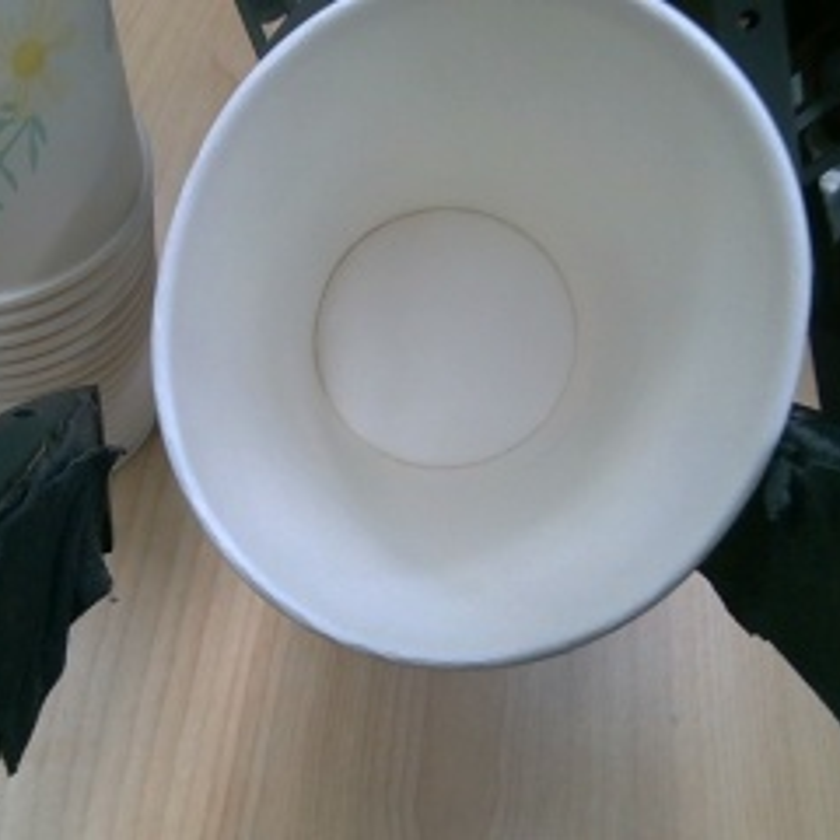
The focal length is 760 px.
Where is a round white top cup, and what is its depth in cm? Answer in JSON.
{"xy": [481, 306], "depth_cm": 11.3}
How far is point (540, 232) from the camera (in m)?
0.105
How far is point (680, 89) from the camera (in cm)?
7.7
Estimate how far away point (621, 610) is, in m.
0.079
